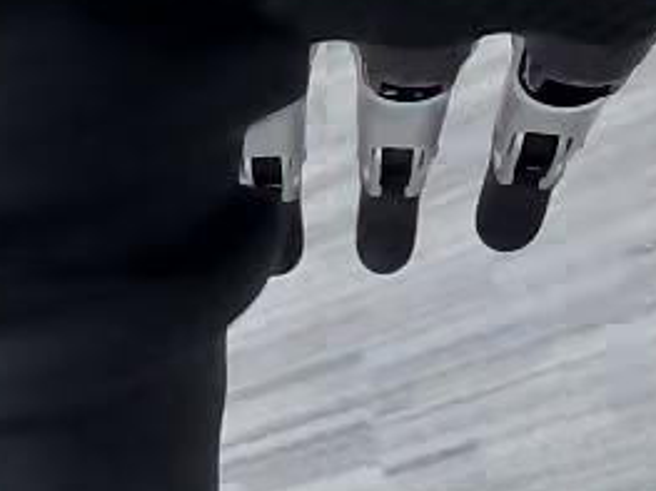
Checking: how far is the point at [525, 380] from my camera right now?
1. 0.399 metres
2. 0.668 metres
2. 0.668 metres

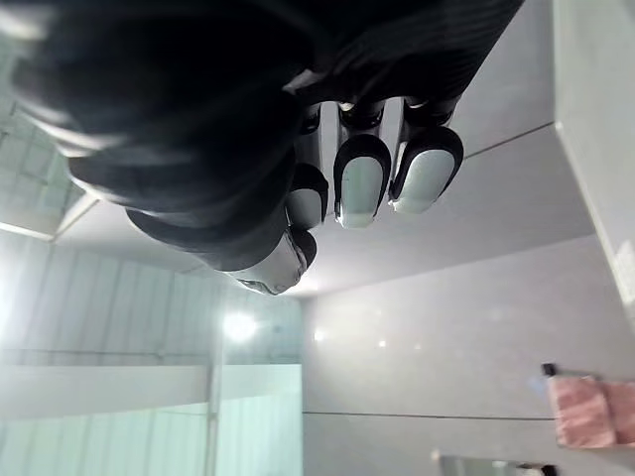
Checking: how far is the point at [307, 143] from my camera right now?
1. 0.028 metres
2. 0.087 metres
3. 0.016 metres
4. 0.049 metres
2. 0.087 metres

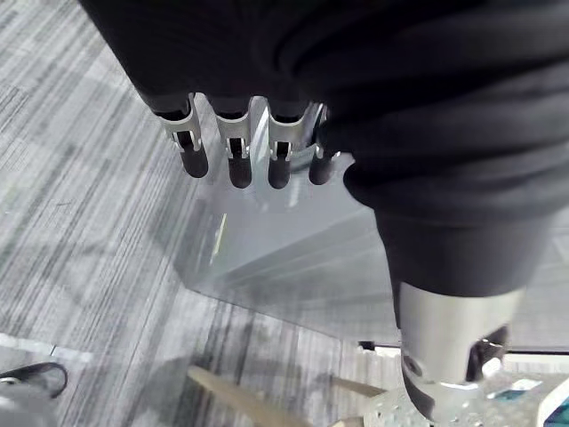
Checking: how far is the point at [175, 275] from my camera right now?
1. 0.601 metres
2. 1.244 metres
1. 0.601 metres

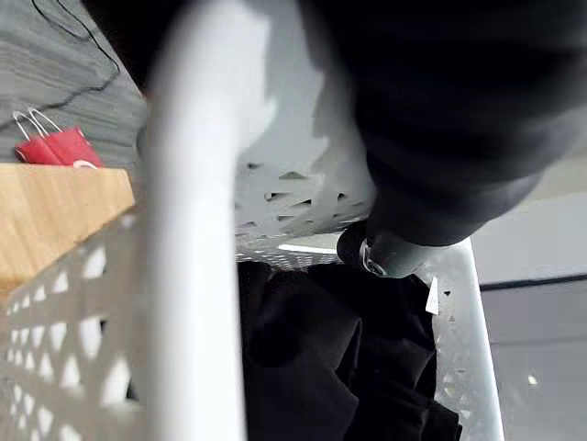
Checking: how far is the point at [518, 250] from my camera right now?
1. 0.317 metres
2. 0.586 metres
1. 0.317 metres

